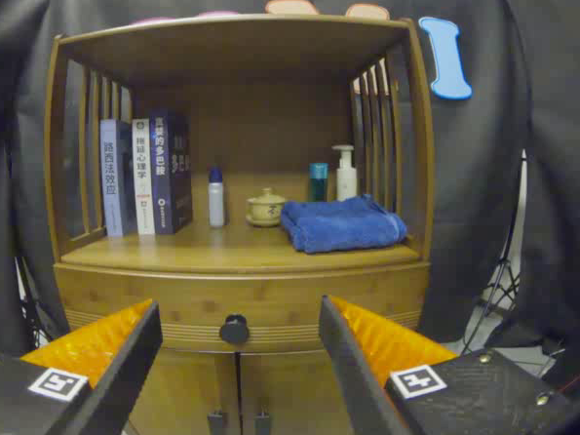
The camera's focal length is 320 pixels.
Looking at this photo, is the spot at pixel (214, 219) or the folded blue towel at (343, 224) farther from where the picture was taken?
the spot at pixel (214, 219)
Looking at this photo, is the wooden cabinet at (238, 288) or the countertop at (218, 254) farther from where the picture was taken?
the countertop
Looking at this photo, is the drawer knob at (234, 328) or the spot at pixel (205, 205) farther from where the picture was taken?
the spot at pixel (205, 205)
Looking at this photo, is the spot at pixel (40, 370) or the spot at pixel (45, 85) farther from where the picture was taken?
the spot at pixel (45, 85)
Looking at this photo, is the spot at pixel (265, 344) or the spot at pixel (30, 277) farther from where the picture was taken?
the spot at pixel (30, 277)
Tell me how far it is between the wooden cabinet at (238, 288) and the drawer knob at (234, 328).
6.0 centimeters
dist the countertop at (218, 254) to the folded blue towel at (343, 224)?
19.1 centimeters
